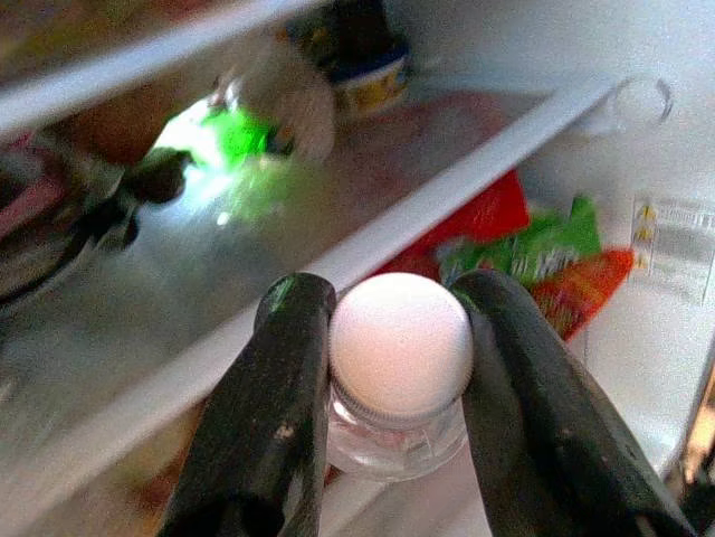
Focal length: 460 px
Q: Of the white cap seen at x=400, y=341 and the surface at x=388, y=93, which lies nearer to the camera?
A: white cap seen at x=400, y=341
